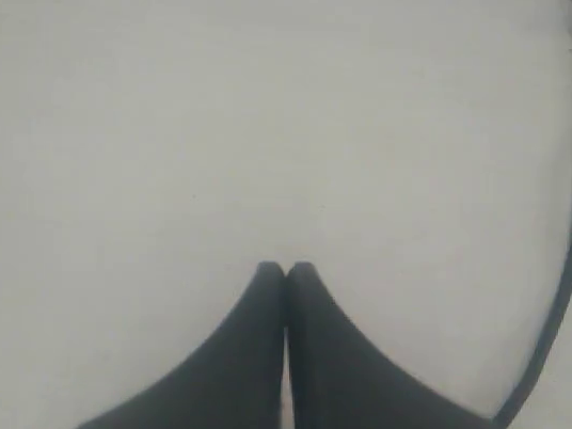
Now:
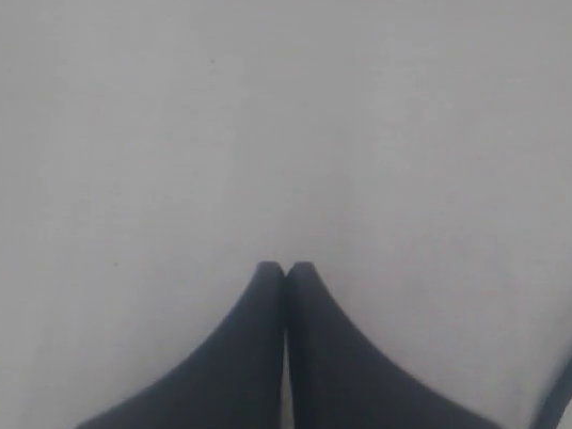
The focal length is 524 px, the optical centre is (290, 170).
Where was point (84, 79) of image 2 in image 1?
[87, 200]
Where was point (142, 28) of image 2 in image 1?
[137, 161]
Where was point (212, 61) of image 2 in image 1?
[192, 187]
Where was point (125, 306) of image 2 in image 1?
[109, 388]
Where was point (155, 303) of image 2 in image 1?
[135, 385]
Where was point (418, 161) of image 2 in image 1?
[356, 267]
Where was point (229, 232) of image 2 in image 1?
[201, 324]
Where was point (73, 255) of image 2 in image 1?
[66, 344]
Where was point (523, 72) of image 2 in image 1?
[435, 199]
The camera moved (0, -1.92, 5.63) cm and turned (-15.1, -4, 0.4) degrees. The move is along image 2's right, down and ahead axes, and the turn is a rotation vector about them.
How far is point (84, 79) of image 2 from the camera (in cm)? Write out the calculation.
Same point in image 1: (87, 200)
Lens distortion: small
Corrected for the turn = (87, 200) rotated by (15.1, 4, -0.4) degrees = (124, 63)
Parallax in x = 124 - 84 = 40 px
Pixels from centre = 124 - 290 = -166 px
Depth = (focal length · move right - pixels from centre · move ahead) / parallax = (524 · 0 - (-166) · 5.63) / 40 = (0 - (-934.58)) / 40 = 934.58 / 40 = 23.4 cm
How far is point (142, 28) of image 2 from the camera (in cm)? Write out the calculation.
Same point in image 1: (137, 161)
Lens distortion: small
Corrected for the turn = (137, 161) rotated by (15.1, 4, -0.4) degrees = (170, 21)
Parallax in x = 170 - 142 = 28 px
Pixels from centre = 170 - 290 = -120 px
Depth = (focal length · move right - pixels from centre · move ahead) / parallax = (524 · 0 - (-120) · 5.63) / 28 = (0 - (-675.6)) / 28 = 675.6 / 28 = 24.1 cm
